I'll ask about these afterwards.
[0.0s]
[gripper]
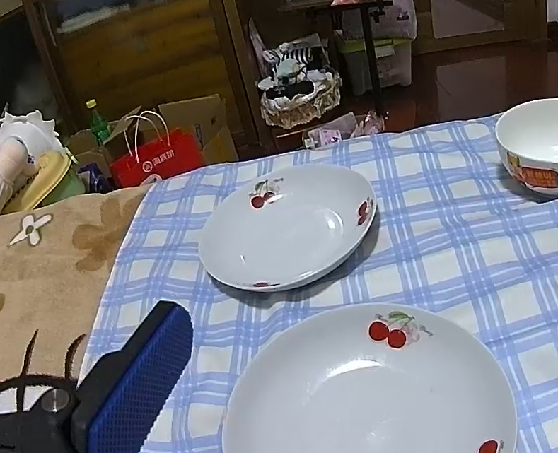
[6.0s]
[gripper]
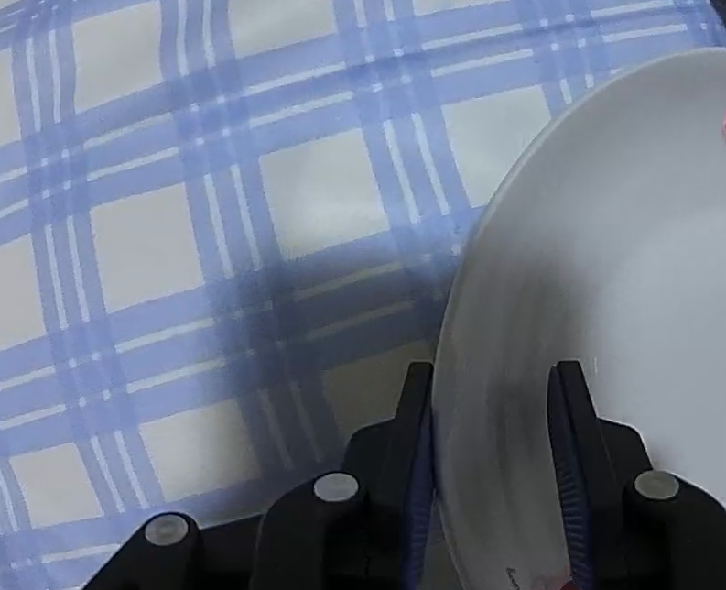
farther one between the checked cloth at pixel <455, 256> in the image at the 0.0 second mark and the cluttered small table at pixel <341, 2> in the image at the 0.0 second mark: the cluttered small table
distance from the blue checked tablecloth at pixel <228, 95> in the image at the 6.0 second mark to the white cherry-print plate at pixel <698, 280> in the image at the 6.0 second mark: 5.4 inches
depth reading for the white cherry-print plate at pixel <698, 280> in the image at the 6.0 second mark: 5.3 inches
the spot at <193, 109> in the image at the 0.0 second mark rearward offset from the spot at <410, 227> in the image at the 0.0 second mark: 36.7 inches
